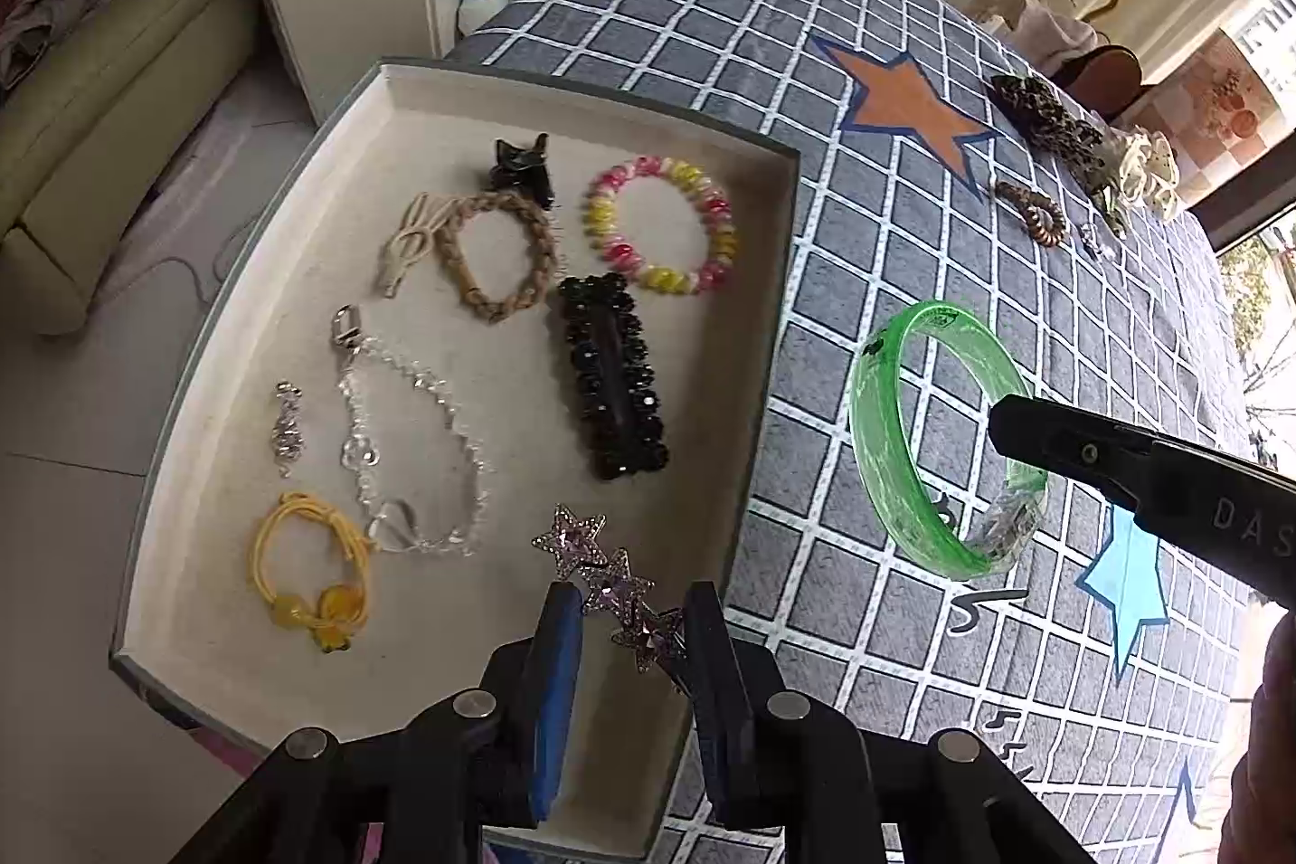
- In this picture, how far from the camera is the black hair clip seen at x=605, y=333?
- roughly 218 millimeters
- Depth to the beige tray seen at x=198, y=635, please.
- roughly 176 millimeters
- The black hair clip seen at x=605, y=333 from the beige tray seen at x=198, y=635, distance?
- roughly 219 millimeters
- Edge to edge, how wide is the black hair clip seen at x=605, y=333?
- roughly 29 millimeters
